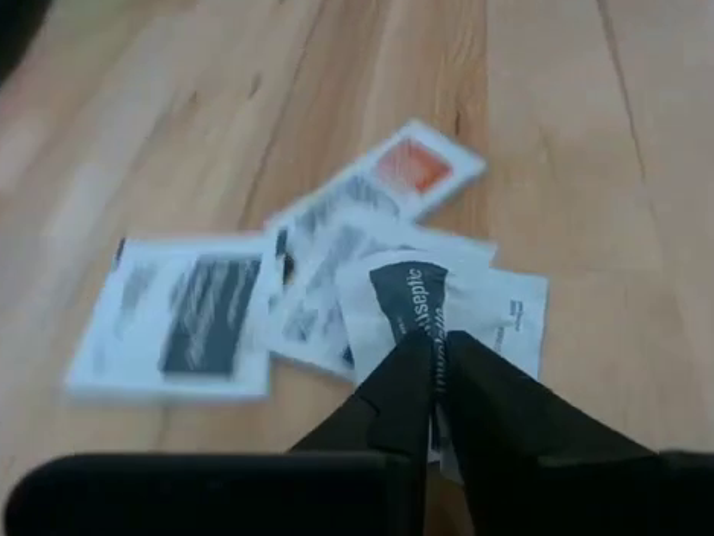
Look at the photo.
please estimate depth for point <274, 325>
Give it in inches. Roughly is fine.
Looks like 5 inches.

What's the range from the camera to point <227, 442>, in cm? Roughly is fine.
It's 11 centimeters away.

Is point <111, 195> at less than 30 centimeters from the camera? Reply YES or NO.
YES

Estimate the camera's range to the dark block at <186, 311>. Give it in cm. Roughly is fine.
Roughly 14 centimeters from the viewpoint.

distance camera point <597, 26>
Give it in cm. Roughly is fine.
18 centimeters, roughly.

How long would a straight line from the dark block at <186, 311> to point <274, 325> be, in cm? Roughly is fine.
3 centimeters

